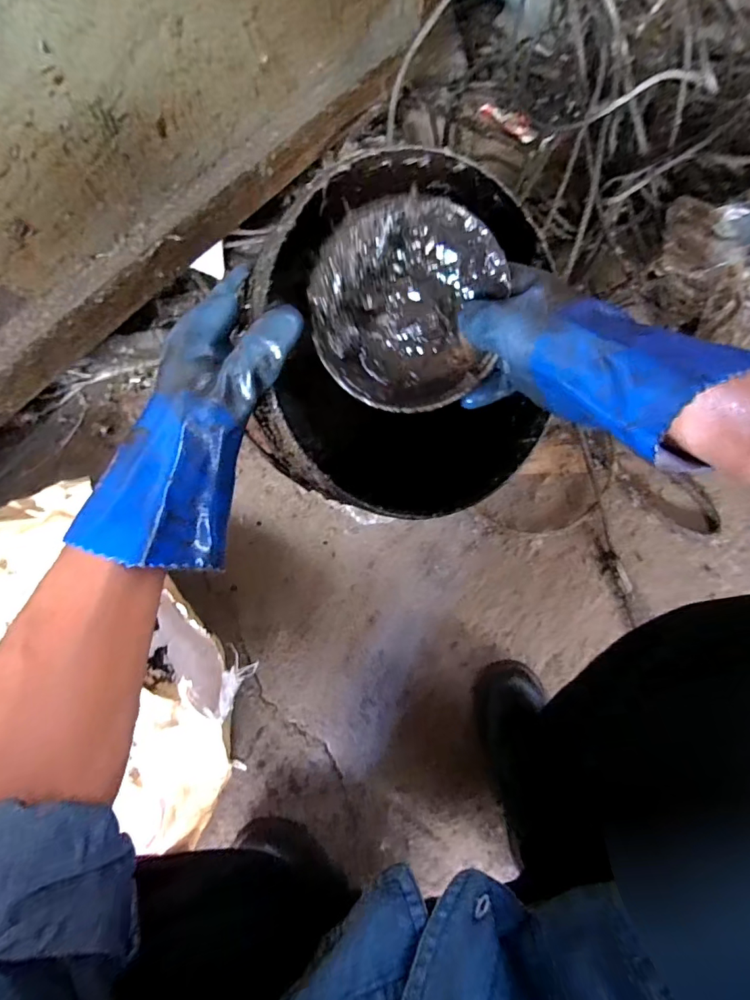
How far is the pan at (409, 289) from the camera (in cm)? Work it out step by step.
Edges: (409, 192), (409, 412)
True size ~ 17.0 cm
Size in pixels = 412 - 192 = 220 px
Focal length ~ 460 px
Depth = focal length * true size / size in pixels = 460 * 17.0 / 220 = 35.5 cm
